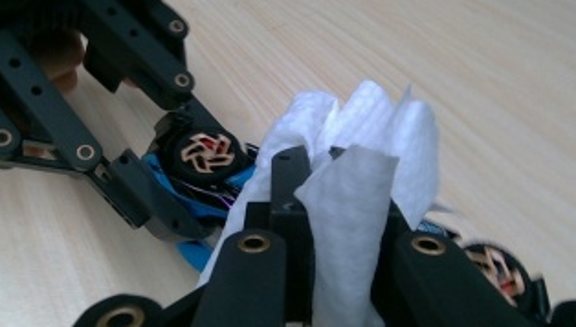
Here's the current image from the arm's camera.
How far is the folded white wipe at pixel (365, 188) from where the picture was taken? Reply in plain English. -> The estimated depth of the folded white wipe at pixel (365, 188) from the camera is 69 millimetres.
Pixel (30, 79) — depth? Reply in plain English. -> Looking through the camera, pixel (30, 79) is about 119 millimetres away.
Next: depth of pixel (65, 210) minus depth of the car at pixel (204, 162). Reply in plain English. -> Taking the car at pixel (204, 162) as the reference, pixel (65, 210) is farther away by 46 millimetres.
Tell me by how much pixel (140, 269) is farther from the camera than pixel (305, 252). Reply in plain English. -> Along the optical axis, pixel (140, 269) is offset behind pixel (305, 252) by 91 millimetres.
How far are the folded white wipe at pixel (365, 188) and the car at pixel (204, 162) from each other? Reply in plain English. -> The folded white wipe at pixel (365, 188) and the car at pixel (204, 162) sit about 79 millimetres from each other.
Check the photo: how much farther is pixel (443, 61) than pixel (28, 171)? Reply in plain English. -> The depth gap between pixel (28, 171) and the farther pixel (443, 61) is 89 millimetres.
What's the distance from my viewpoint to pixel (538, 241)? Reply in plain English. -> In this image, the depth of pixel (538, 241) is roughly 197 millimetres.
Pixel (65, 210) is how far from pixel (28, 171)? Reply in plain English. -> The estimated distance from pixel (65, 210) to pixel (28, 171) is 32 millimetres.
